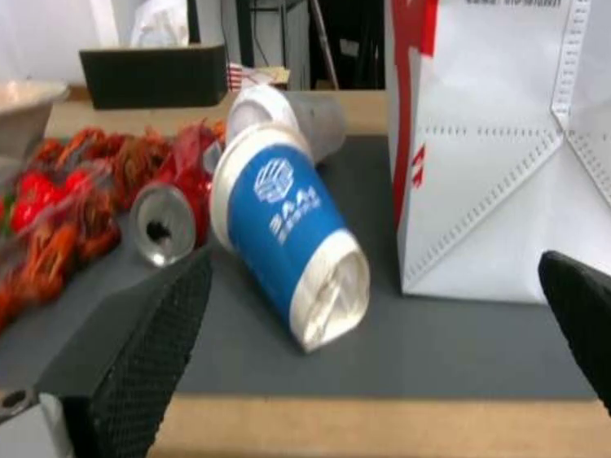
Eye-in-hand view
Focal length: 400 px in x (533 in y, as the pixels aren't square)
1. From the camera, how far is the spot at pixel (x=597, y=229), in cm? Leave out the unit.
24.1
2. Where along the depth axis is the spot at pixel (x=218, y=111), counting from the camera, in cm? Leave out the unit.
73.5
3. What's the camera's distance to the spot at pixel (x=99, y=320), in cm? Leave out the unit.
9.1
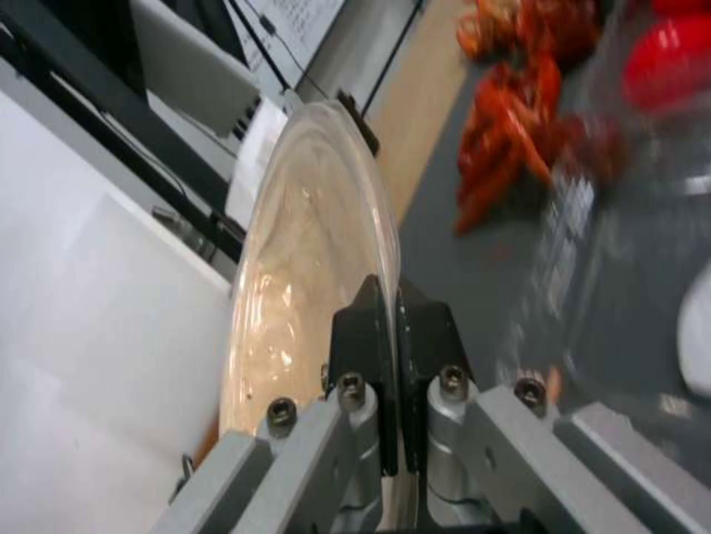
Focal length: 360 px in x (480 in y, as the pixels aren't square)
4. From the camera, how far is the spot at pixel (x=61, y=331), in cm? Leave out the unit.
39.7
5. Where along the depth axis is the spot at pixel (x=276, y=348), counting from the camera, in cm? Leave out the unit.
21.1
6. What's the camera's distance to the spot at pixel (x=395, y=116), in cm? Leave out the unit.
53.5
